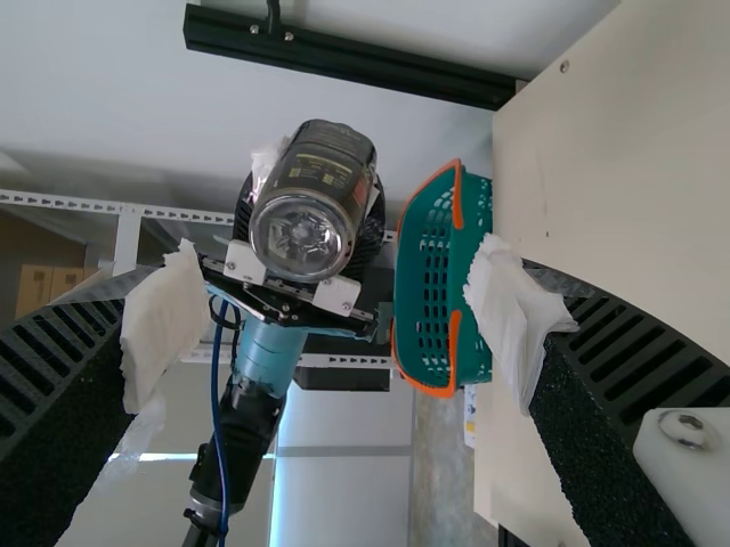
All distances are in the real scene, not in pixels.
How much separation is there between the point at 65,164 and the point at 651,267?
136.1 centimetres

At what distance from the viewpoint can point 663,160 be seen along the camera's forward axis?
0.400 meters

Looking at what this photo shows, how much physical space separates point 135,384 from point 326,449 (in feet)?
9.051

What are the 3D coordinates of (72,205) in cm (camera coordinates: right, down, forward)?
(-75.8, -17.4, 114.5)

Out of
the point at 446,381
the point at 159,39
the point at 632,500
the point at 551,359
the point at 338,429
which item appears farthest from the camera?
the point at 338,429

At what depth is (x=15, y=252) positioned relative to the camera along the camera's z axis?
1370mm

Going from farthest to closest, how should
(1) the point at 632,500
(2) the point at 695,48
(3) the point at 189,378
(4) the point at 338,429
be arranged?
(4) the point at 338,429 → (3) the point at 189,378 → (2) the point at 695,48 → (1) the point at 632,500

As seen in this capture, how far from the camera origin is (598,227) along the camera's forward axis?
471 mm

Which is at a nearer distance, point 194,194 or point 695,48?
point 695,48

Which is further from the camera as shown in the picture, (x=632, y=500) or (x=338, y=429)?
(x=338, y=429)

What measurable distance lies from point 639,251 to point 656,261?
2.1 cm

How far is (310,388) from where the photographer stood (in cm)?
132.2

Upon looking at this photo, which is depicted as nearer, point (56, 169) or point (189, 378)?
point (56, 169)

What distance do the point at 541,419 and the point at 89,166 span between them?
1.401 metres

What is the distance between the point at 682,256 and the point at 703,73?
0.153 meters

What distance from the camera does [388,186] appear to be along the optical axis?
4.010ft

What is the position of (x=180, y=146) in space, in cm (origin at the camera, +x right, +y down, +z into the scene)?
(-43.2, -29.6, 104.0)

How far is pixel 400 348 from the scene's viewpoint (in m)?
0.891

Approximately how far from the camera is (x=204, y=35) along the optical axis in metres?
0.568

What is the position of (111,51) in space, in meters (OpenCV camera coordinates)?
(-0.401, -0.349, 0.697)

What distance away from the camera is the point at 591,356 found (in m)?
0.077

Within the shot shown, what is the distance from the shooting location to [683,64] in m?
0.386

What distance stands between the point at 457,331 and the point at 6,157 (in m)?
1.263
